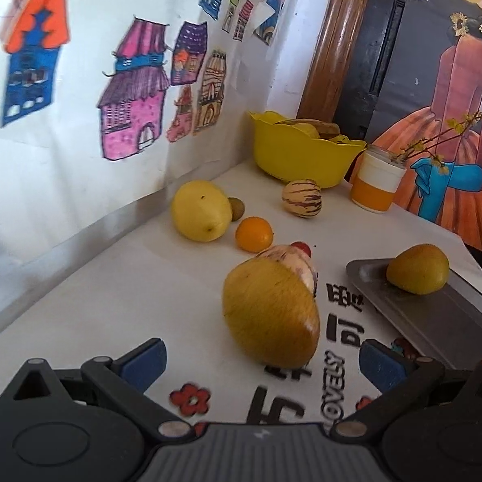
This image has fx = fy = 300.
If the gripper traveled in a straight line from the camera to each object, which trip would be longer, the orange-white cup or the striped melon? Return JSON.
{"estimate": "the orange-white cup"}

Which side edge, right or left, could the orange-white cup reach with the shorter sideways trip? Return JSON.
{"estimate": "right"}

Suppose the orange-white cup gets flicked horizontally so it crosses the whole picture before leaving. Does it go left or right? Return JSON.
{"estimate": "left"}

